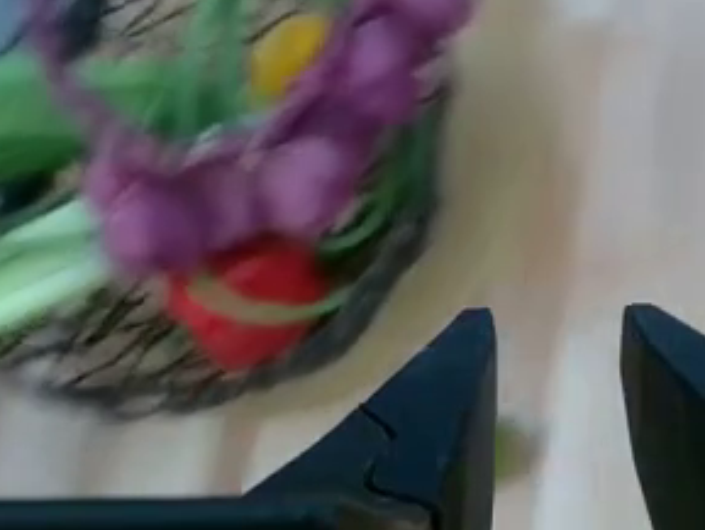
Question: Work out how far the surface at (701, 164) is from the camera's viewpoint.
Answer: About 17.1 inches.

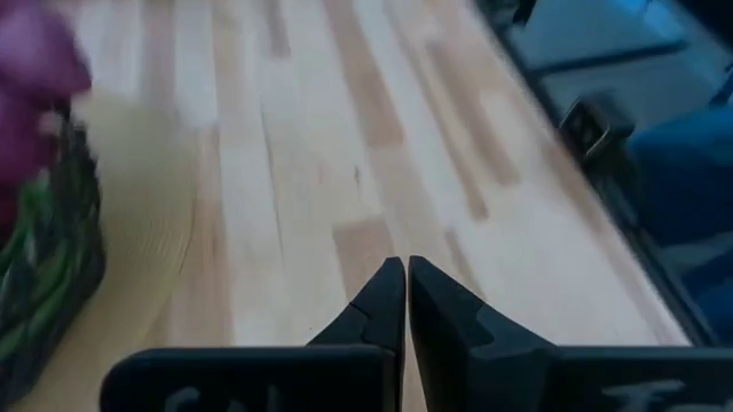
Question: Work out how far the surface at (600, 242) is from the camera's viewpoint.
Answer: About 12.2 inches.

